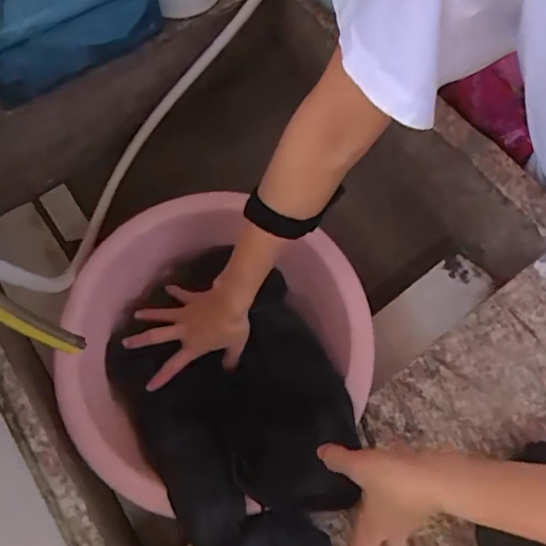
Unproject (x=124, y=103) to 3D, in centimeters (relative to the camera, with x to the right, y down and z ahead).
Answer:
(-21.0, -24.2, 69.0)

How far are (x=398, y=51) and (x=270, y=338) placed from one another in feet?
1.237

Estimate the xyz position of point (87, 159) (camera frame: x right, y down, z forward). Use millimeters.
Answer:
(-281, -174, 743)

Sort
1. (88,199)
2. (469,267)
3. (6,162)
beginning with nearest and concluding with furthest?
1. (6,162)
2. (469,267)
3. (88,199)

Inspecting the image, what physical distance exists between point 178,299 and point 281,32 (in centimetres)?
41.8

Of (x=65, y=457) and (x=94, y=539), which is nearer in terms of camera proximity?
(x=94, y=539)

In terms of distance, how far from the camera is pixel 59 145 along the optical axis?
2.262ft

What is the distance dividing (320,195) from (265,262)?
12.7cm

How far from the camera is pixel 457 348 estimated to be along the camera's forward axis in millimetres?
571

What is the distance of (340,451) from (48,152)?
538 mm

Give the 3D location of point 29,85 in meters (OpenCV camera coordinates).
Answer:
(-0.279, -0.216, 0.549)

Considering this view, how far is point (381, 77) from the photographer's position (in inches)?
12.71

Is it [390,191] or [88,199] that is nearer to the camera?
[390,191]

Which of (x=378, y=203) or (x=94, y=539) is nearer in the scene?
(x=94, y=539)

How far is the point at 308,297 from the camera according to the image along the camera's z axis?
0.616 m

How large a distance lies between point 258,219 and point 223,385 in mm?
215

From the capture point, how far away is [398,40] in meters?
0.304

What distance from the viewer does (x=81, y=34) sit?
53.0cm

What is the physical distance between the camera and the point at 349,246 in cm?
71.5

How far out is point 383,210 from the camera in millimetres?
712

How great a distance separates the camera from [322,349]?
0.598m

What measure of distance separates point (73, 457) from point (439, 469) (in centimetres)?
35.9

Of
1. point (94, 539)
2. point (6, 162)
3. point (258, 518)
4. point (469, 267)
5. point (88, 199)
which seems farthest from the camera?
point (88, 199)
